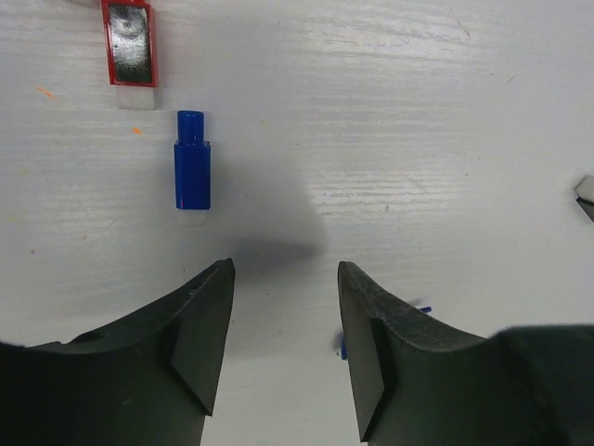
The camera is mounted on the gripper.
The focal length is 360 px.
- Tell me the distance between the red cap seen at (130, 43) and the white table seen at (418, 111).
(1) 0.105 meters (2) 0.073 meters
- (1) 0.105 meters
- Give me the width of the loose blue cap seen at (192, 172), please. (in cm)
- 1.2 centimeters
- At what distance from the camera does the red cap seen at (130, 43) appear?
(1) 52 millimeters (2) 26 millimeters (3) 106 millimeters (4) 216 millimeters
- (3) 106 millimeters
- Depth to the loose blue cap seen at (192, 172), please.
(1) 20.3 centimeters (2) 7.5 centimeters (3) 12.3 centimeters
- (3) 12.3 centimeters
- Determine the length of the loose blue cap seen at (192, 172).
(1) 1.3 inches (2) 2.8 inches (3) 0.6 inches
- (1) 1.3 inches
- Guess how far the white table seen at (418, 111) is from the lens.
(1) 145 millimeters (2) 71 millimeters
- (1) 145 millimeters
